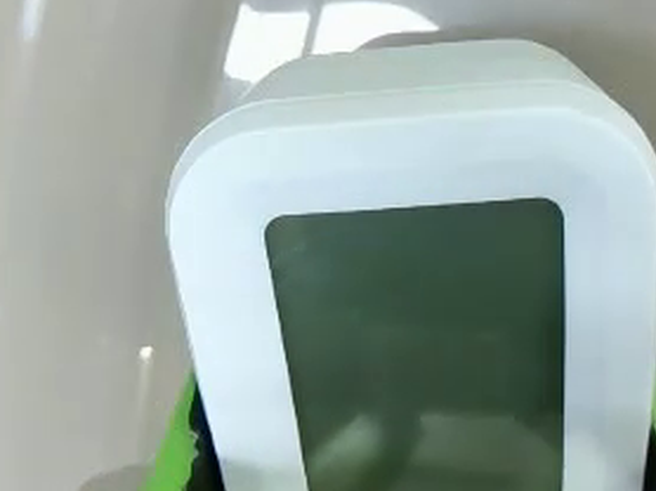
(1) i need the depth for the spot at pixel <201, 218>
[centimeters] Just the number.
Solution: 10.7
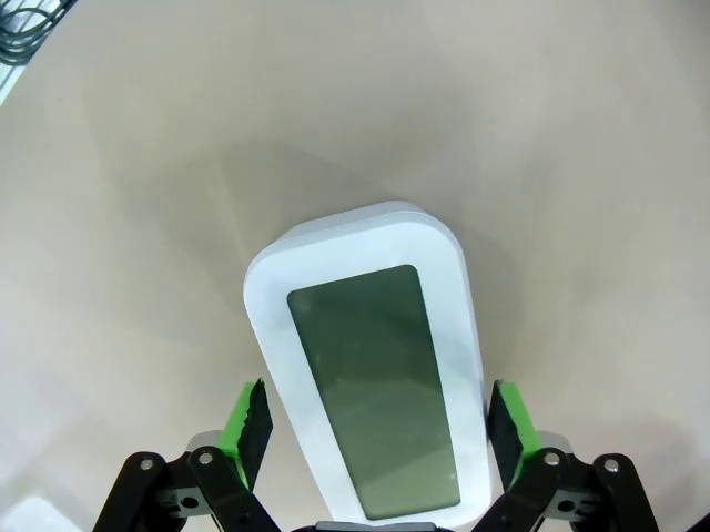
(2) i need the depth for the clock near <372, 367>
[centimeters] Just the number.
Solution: 11.5
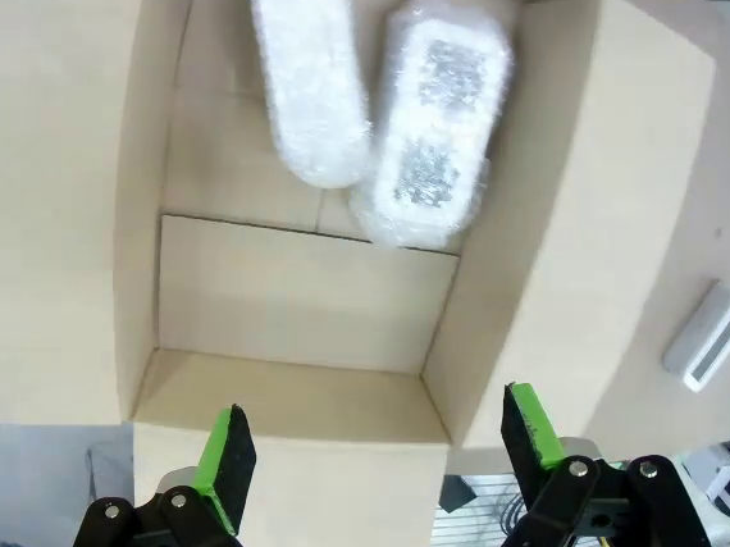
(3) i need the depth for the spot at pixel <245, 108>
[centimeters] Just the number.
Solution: 32.1
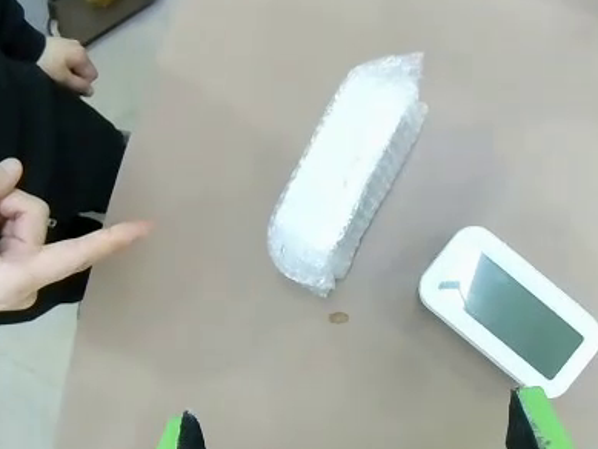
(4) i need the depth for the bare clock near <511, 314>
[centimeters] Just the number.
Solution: 33.9
